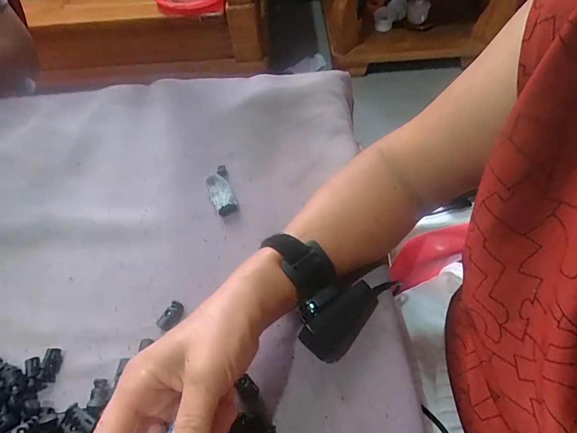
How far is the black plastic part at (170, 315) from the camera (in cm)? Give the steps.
Endpoints: (181, 303), (161, 330)
Real size ≈ 3.1 cm
Apparent size = √((181 - 161)² + (330 - 303)²) = 34 px
Focal length ≈ 380 px
Distance from the camera = focal length · real size / apparent size = 380 · 3.1 / 34 = 34.6 cm
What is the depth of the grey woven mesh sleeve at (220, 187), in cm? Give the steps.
Endpoints: (219, 166), (235, 212)
Real size ≈ 5.6 cm
Apparent size = √((235 - 219)² + (212 - 166)²) = 49 px
Distance from the camera = focal length · real size / apparent size = 380 · 5.6 / 49 = 43.4 cm
